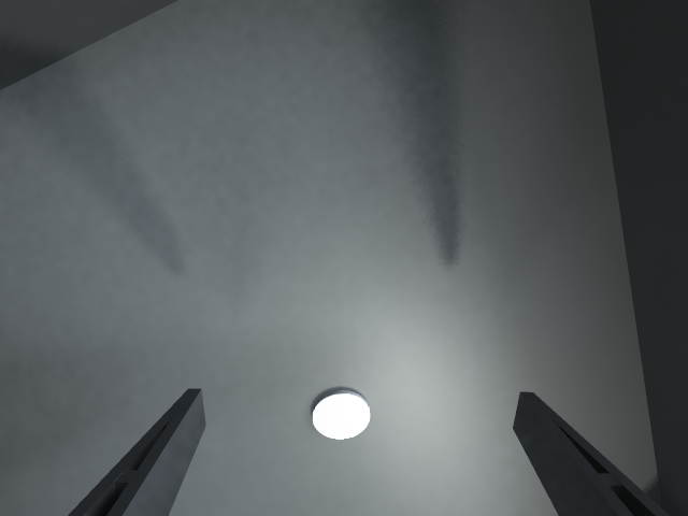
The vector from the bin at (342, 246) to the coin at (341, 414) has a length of 6.5 cm.
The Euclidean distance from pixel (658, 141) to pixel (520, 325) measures 6.7 cm.
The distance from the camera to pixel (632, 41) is 8.8 cm.
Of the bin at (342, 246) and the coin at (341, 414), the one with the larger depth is the coin.
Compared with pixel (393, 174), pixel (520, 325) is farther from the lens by 2.1 cm.
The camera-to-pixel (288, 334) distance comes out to 12.6 cm.
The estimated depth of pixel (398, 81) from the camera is 10.0 cm.
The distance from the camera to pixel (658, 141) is 9.3 cm.
